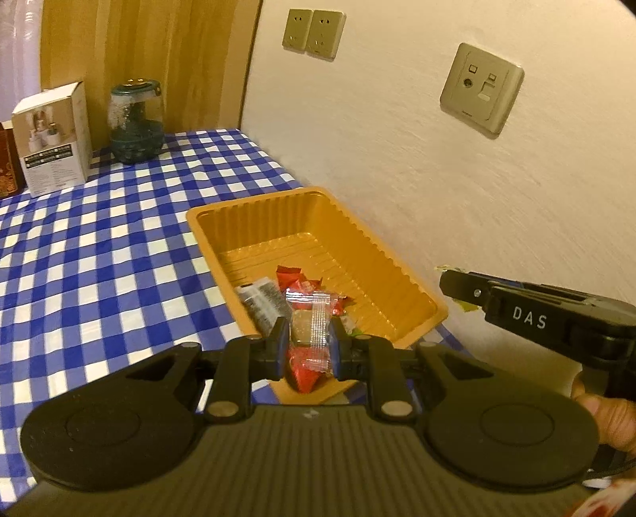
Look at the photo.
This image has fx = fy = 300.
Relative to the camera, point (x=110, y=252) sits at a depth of 35 cm.
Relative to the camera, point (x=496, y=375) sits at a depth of 7 cm.
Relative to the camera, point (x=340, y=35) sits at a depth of 39 cm.
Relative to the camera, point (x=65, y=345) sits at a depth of 24 cm.
